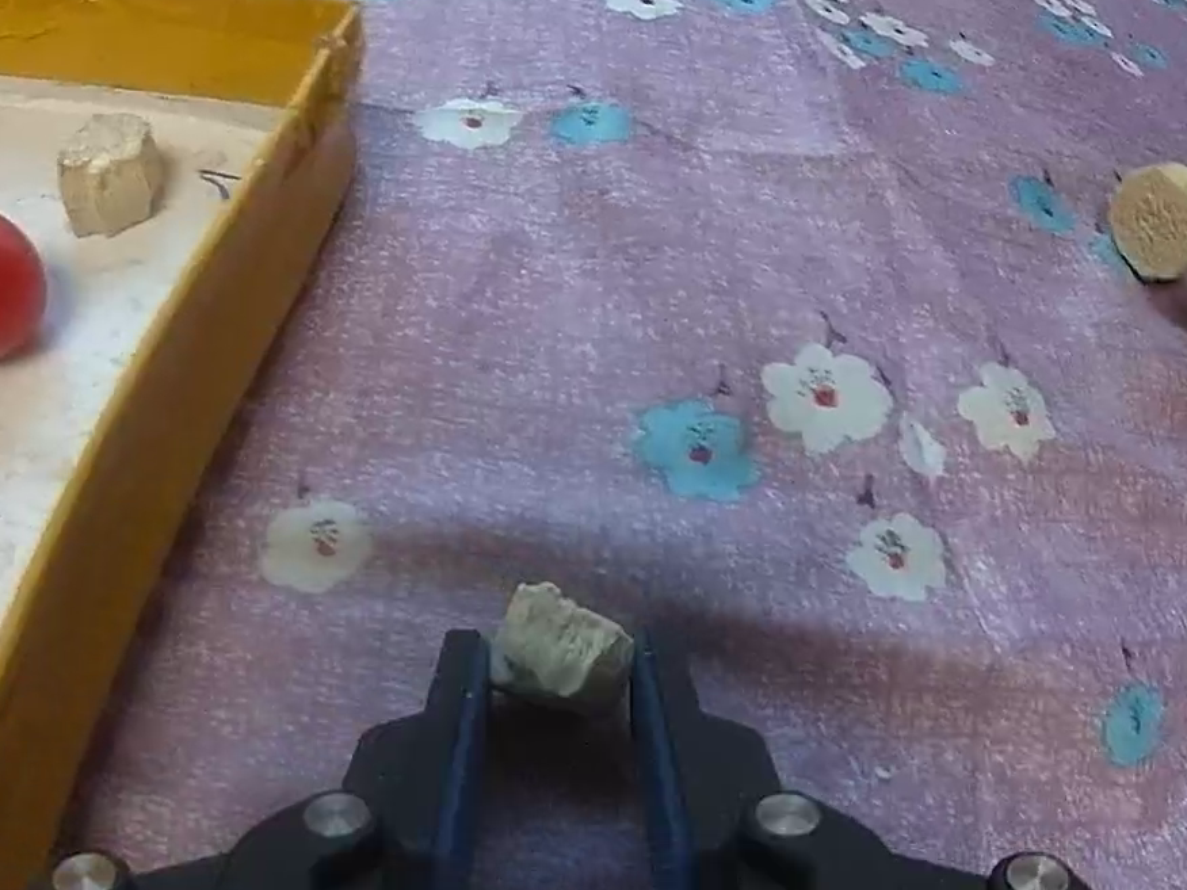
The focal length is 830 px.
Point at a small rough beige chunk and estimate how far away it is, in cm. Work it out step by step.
Pixel: (560, 661)
Edges: (497, 630), (630, 667)
Apparent size = √((630 − 497)² + (667 − 630)²) = 138 px
Actual size ≈ 1.9 cm
Distance = focal length × actual size ÷ apparent size = 830 × 1.9 ÷ 138 = 11.4 cm
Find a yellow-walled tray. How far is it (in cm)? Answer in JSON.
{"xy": [245, 374], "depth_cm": 14.0}
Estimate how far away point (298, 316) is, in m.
0.160
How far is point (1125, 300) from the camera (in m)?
0.198
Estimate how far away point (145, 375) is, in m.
0.104
